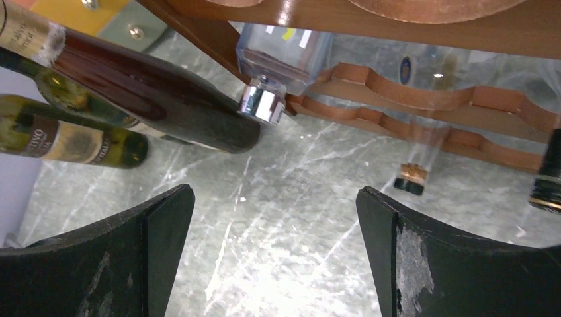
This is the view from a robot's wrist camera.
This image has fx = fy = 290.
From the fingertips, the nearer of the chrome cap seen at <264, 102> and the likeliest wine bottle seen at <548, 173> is the chrome cap.
